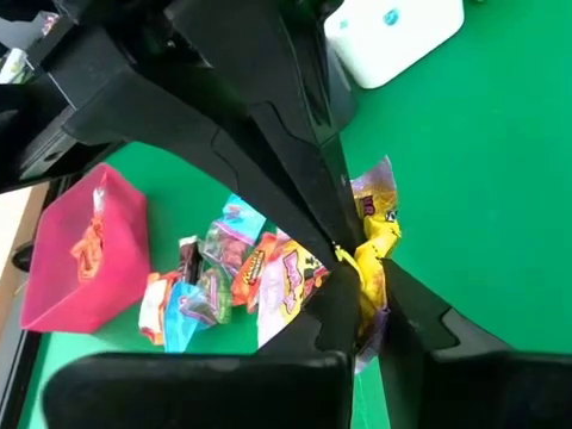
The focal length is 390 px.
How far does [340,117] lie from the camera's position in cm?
38.4

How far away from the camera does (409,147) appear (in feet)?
1.103

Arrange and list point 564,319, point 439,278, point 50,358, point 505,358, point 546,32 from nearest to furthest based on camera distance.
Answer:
point 505,358, point 564,319, point 439,278, point 546,32, point 50,358

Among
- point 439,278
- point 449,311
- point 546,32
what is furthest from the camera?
point 546,32

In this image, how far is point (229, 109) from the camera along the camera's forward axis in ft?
0.365

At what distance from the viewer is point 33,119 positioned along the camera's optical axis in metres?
0.133

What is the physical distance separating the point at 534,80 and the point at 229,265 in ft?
1.031

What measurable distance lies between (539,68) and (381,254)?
0.971ft

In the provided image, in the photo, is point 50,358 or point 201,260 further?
point 50,358

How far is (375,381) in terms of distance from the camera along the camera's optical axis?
0.836ft

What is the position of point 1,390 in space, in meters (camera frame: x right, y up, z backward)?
(-0.341, -0.213, -0.491)

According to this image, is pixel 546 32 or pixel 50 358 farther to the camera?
pixel 50 358

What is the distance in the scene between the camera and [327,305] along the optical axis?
0.078m

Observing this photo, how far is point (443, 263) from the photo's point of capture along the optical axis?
269 millimetres

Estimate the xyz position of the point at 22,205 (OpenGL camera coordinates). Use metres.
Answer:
(-0.469, 0.016, -0.725)

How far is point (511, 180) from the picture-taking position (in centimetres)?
26.9

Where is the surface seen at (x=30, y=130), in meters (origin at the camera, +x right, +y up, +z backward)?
(-0.084, 0.028, -0.134)

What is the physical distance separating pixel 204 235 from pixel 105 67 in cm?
34.5

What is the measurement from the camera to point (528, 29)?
0.325m

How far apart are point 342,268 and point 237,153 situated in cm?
4.2

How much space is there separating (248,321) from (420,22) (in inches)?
12.40

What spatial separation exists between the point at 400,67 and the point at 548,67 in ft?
0.433
